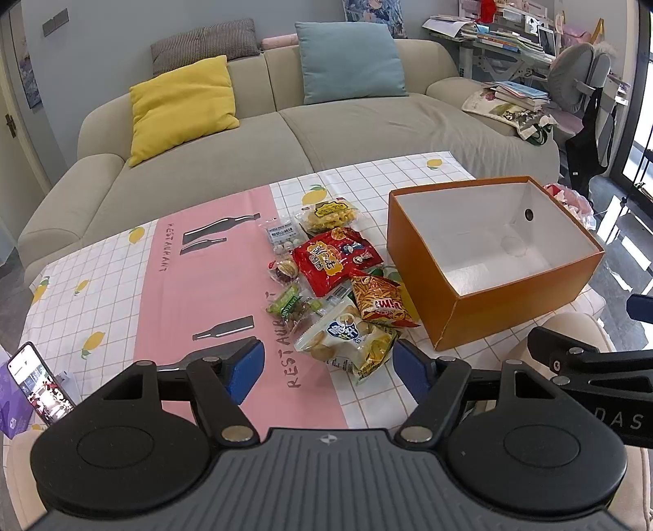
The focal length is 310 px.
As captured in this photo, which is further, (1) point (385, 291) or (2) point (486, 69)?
(2) point (486, 69)

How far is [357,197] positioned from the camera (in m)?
0.64

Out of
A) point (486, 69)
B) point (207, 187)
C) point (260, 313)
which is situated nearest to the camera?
point (260, 313)

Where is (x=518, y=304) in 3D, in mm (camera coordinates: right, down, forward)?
(250, 41, 342)

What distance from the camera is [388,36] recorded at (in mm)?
1069

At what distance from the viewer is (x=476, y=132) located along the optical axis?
89.0 centimetres

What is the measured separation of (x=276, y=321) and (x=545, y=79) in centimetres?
154.3

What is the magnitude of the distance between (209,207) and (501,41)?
1417 mm

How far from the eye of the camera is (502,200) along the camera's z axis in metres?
0.49

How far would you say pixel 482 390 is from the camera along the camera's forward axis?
85mm

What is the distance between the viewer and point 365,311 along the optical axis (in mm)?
368

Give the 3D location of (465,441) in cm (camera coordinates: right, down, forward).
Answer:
(3.0, 3.7, 5.4)

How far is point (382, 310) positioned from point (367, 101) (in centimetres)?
104.1

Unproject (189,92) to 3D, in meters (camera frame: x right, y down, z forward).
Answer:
(-0.543, -0.705, 0.949)

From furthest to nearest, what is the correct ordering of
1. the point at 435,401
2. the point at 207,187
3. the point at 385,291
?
the point at 207,187 > the point at 385,291 > the point at 435,401

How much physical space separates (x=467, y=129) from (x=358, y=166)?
48.8cm

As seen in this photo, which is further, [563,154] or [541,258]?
[563,154]

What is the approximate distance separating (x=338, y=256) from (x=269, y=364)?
190mm

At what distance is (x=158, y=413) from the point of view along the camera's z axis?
0.199 ft

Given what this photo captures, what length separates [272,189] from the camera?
694 mm

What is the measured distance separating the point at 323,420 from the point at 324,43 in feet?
4.42

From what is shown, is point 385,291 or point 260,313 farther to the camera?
point 260,313

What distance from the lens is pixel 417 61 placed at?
1217mm
